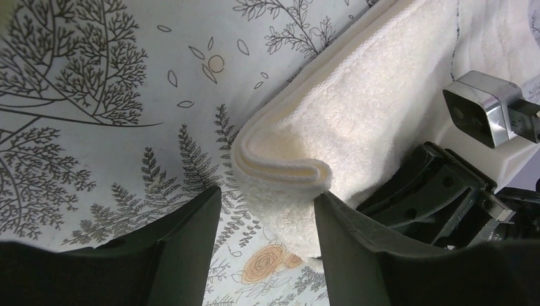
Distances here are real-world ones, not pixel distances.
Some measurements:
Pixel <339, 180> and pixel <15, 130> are 0.16 m apart.
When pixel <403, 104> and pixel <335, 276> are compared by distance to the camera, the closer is pixel <335, 276>.
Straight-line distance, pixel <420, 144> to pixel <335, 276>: 0.16 m.
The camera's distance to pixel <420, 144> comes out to 0.22 m.
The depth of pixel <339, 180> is 0.18 m.
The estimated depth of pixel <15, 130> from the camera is 0.09 m.
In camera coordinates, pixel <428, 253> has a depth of 0.06 m.
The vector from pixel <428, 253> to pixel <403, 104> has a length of 0.14 m.
